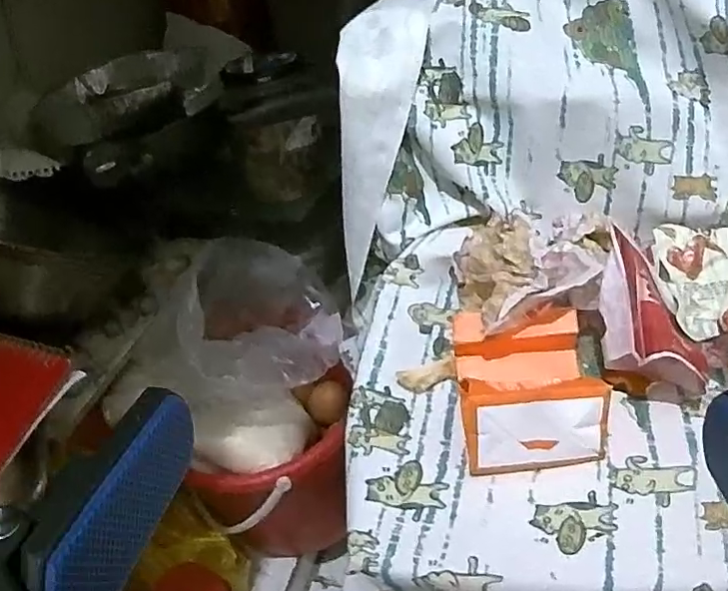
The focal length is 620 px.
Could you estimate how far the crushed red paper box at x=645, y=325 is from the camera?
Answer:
36.5 centimeters
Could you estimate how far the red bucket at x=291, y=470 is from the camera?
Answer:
51.8 centimeters
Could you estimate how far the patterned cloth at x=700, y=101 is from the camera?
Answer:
46.8 centimeters
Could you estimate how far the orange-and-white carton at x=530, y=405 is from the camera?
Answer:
35.7 centimeters
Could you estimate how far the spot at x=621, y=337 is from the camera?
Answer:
38.8 centimeters
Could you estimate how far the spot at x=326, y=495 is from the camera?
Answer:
55.4 centimeters
